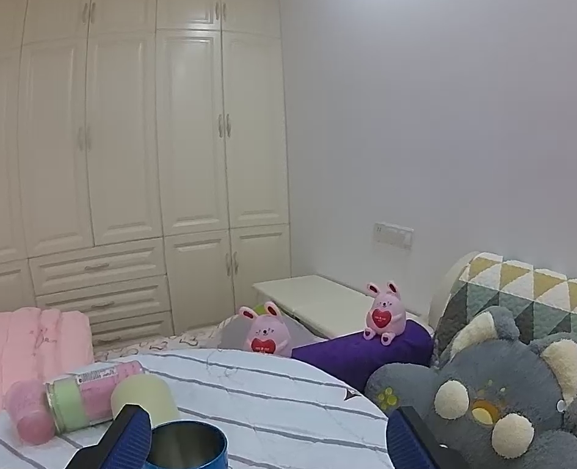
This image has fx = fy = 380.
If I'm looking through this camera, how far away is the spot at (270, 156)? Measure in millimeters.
2305 mm.
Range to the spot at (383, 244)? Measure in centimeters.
161.6 cm.
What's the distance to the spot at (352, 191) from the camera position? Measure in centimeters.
178.7 cm.
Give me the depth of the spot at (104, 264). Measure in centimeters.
191.0 cm.
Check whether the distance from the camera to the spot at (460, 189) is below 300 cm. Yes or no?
Yes.
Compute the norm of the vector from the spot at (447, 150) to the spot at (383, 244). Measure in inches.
21.1 in.
